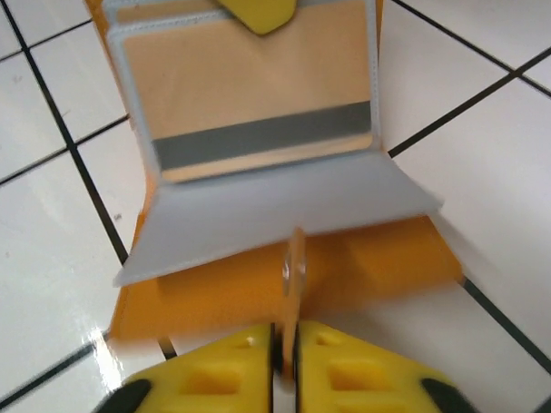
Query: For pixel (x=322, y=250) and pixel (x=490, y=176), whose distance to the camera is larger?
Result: Pixel (x=490, y=176) is more distant.
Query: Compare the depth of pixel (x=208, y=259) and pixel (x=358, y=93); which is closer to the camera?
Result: The closer one is pixel (x=208, y=259).
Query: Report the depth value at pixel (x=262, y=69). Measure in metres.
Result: Maybe 0.130 meters.
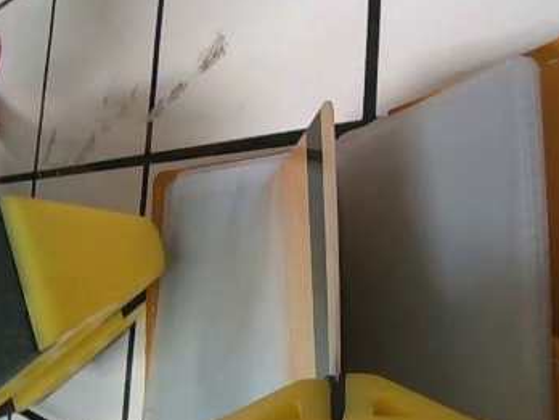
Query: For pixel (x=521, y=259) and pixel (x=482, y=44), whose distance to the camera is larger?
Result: Pixel (x=482, y=44) is more distant.
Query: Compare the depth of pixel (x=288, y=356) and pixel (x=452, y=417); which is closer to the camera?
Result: The closer one is pixel (x=452, y=417).
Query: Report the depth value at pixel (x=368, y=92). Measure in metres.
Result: Maybe 0.145 meters.
